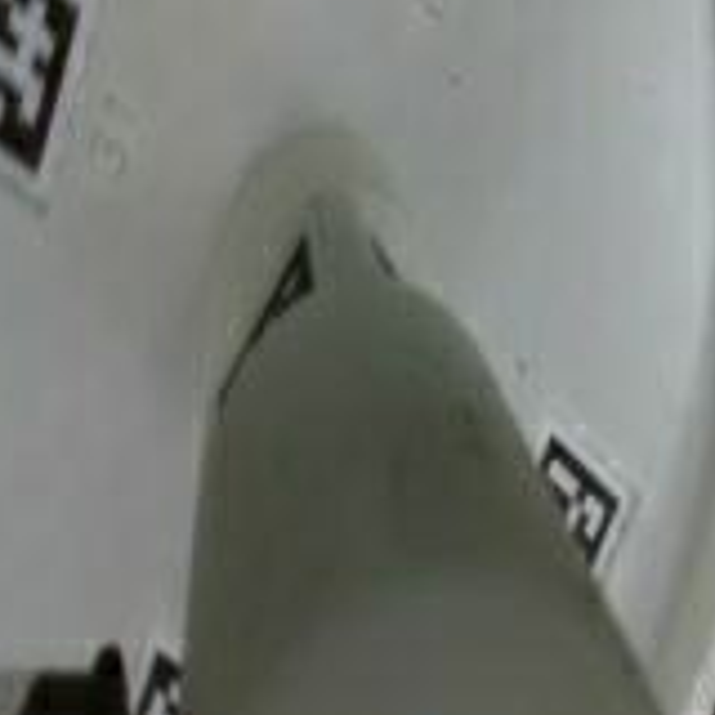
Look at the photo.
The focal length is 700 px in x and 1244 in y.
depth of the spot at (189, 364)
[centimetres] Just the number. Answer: 13.6
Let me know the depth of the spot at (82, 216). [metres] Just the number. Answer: 0.128
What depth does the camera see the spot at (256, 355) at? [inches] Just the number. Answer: 3.2
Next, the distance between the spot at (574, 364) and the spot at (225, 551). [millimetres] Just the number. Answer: 102
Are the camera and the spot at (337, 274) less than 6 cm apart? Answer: No.
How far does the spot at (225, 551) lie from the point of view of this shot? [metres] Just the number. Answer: 0.064
